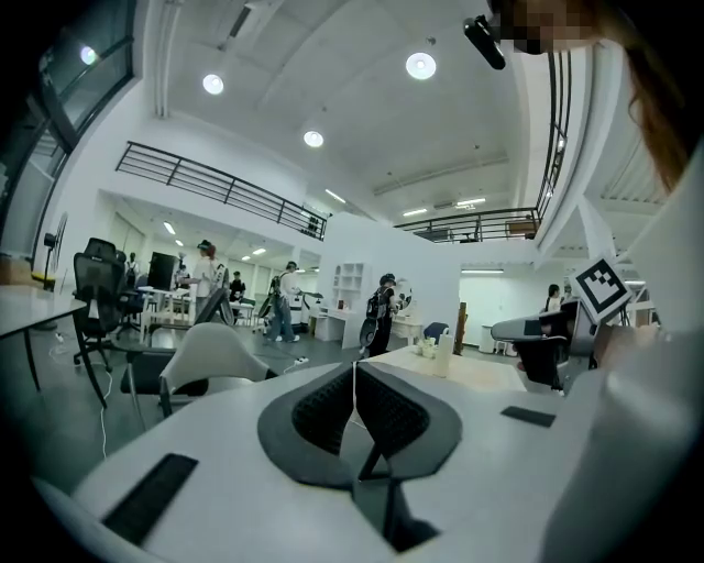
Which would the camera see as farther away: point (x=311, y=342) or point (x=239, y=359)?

point (x=311, y=342)

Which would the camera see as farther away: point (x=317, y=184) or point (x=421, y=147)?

point (x=317, y=184)

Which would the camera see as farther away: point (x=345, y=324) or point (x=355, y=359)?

point (x=345, y=324)

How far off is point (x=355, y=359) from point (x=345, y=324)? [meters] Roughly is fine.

0.8 metres

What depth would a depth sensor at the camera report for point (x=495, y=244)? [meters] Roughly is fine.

3.5 metres

